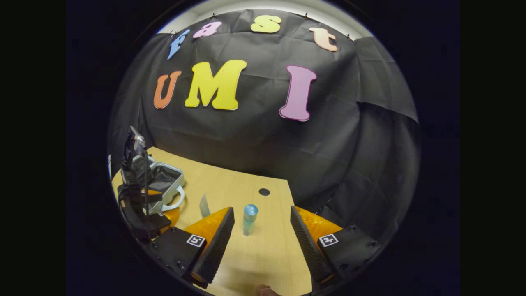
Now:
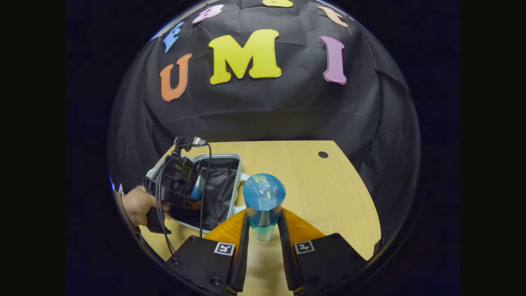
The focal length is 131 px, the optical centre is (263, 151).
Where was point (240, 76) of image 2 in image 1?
[205, 104]
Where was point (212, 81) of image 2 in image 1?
[186, 104]
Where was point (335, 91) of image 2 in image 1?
[294, 128]
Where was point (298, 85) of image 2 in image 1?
[254, 119]
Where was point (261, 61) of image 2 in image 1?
[223, 93]
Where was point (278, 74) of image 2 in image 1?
[235, 107]
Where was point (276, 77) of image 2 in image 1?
[232, 110]
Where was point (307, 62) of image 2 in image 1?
[264, 97]
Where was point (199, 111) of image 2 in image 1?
[173, 127]
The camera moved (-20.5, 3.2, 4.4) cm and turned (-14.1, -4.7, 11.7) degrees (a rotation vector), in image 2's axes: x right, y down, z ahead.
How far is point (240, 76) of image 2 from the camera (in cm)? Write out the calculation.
Match in image 1: (205, 104)
Lens distortion: too large to triangulate
Estimated depth ≈ 51.3 cm
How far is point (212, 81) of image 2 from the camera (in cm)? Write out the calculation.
Match in image 1: (186, 104)
Lens distortion: too large to triangulate
Estimated depth ≈ 53.4 cm
